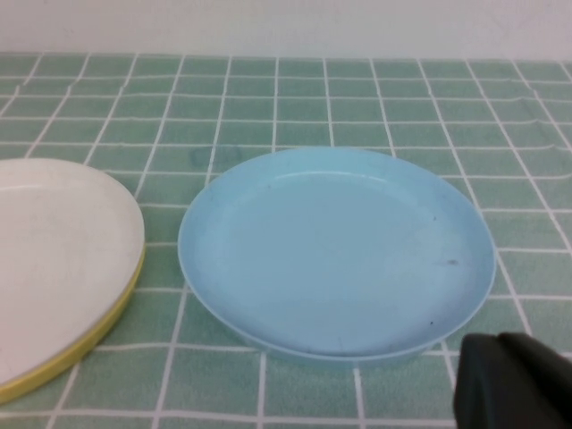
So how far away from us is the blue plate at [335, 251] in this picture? approx. 34.3 centimeters
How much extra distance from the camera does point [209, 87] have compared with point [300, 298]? approx. 17.9 centimeters
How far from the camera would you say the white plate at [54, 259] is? approx. 33.3 centimeters
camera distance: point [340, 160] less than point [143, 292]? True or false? false
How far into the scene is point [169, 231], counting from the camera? approx. 35.7 centimeters
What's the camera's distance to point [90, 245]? approx. 34.1 centimeters
